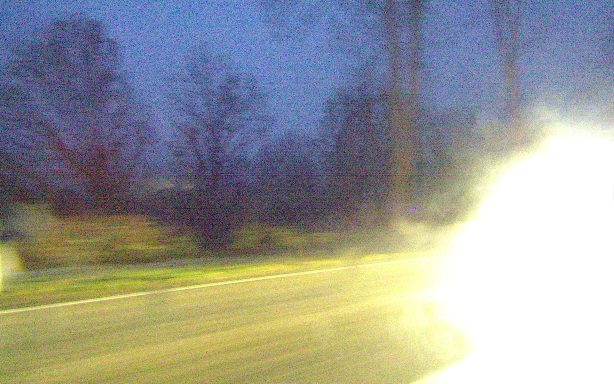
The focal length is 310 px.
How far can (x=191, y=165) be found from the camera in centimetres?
3642

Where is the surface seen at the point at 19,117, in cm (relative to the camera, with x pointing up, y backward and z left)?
(645, -2763, 2538)

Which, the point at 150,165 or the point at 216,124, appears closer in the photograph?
the point at 216,124

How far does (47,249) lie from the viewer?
7979 millimetres

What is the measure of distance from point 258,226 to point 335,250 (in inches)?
158

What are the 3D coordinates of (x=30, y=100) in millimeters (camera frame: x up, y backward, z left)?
(7790, -27222, 24066)

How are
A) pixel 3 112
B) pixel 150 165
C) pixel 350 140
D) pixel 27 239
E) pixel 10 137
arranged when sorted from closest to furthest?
pixel 27 239, pixel 3 112, pixel 10 137, pixel 150 165, pixel 350 140

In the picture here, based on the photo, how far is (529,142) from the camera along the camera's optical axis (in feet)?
56.6

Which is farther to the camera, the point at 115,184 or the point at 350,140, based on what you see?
the point at 350,140

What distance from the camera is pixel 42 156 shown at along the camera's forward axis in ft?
115

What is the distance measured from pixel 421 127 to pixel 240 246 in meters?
9.78

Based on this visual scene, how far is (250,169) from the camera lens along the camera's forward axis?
55184 millimetres

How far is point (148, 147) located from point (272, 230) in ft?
113

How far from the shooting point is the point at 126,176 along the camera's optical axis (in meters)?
34.9

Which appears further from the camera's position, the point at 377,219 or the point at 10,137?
the point at 377,219

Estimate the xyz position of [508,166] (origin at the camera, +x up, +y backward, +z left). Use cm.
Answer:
(153, -1792, -1136)

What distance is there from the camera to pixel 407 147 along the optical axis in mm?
14725

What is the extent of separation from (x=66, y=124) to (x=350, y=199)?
33253 millimetres

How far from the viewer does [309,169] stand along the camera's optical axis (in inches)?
1792

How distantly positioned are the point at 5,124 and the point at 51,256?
27.9 meters

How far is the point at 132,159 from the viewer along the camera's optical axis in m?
36.5

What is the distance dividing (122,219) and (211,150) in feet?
98.9

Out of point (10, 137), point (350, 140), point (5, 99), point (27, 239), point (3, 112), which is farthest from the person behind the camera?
point (350, 140)
